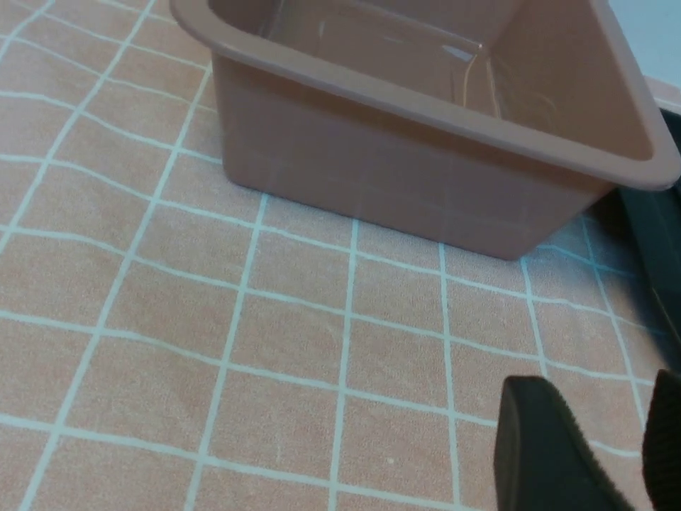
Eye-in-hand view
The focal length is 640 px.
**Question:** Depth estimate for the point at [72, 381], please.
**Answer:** 0.222 metres or so.

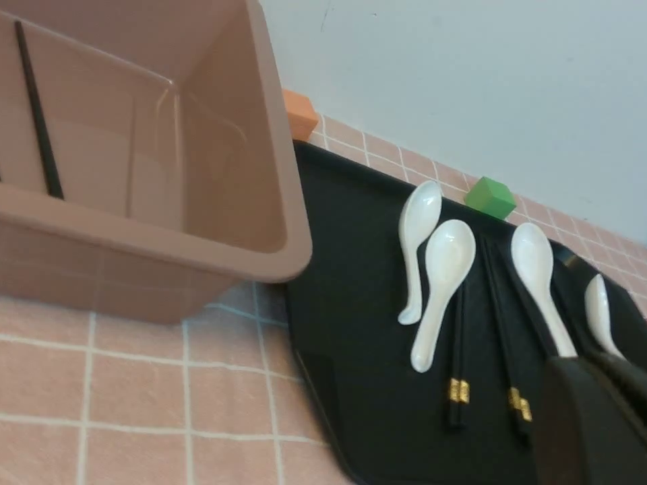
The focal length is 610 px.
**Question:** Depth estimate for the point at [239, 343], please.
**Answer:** 0.348 metres or so.

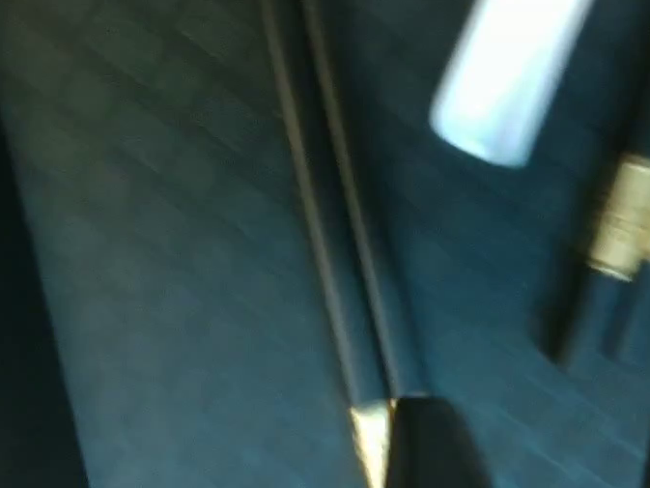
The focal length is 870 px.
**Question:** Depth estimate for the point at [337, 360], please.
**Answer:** 0.163 metres or so.

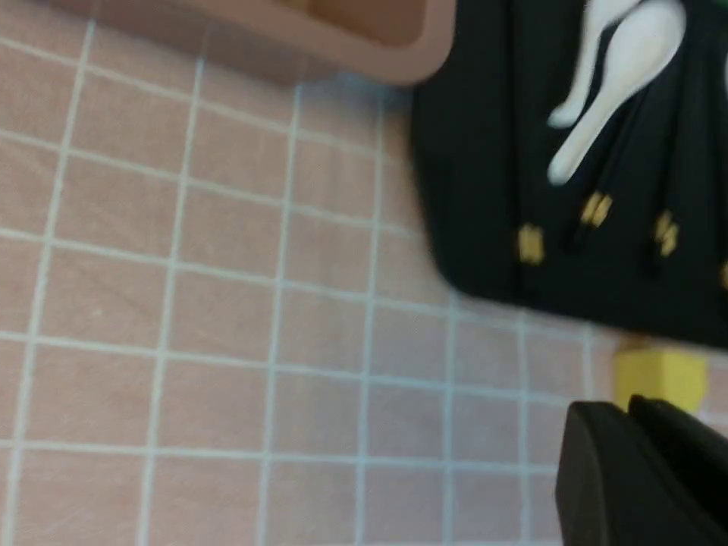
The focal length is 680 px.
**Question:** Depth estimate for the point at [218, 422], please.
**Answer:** 0.286 metres or so.

